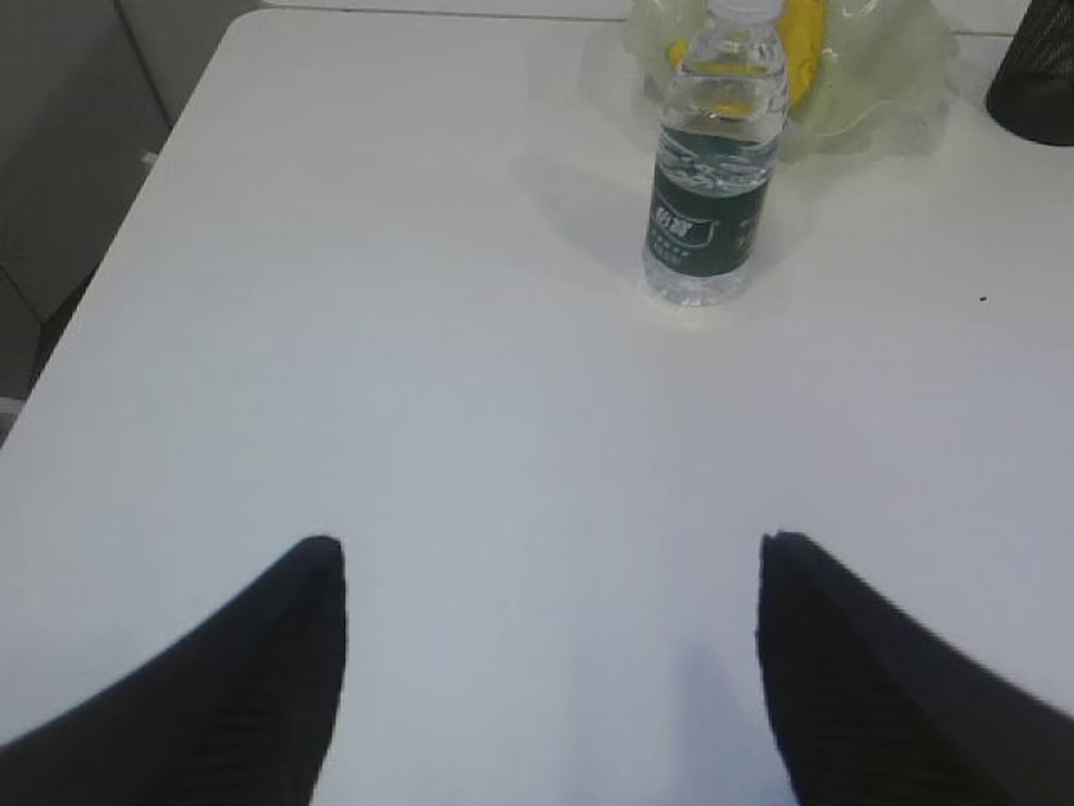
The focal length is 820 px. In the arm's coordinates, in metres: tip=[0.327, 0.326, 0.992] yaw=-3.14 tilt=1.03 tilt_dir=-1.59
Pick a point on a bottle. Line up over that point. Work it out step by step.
Bottle: pixel (725, 108)
Spot straight below the gripper: below the picture
Offset right in the picture ~ 0.083 m
Offset up in the picture ~ 0.276 m
Picture right, in the arm's axes = (cos(yaw), sin(yaw)) = (cos(-3.14), sin(-3.14)) = (-1.000, -0.002)
Picture up, in the arm's axes = (-sin(yaw), cos(yaw)) = (0.002, -1.000)
Move = offset right * picture right + offset up * picture up = 0.083 * (-1.000, -0.002) + 0.276 * (0.002, -1.000) = (-0.082, -0.276) m
Target = tip + move = (0.327, 0.326) + (-0.082, -0.276) = (0.245, 0.050) m
Distance to move = sqrt((-0.082)**2 + (-0.276)**2) = 0.288 m
Already lined up (within 0.02 m)? 0.288 >= 0.02, so no
